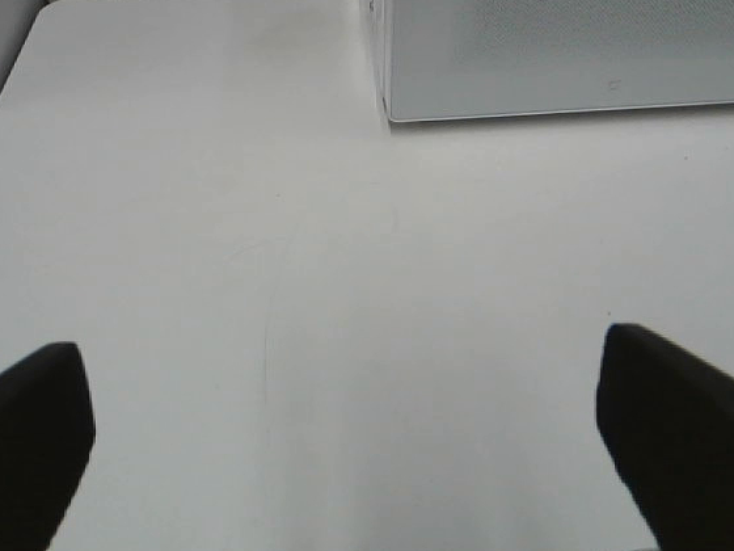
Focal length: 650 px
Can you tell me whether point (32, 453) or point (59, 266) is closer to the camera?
point (32, 453)
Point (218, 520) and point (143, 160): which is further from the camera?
point (143, 160)
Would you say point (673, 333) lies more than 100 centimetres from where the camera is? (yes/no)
no
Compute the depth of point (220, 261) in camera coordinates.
46.2 centimetres
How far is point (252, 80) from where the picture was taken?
59.4 centimetres
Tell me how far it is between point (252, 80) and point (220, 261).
21.7 centimetres
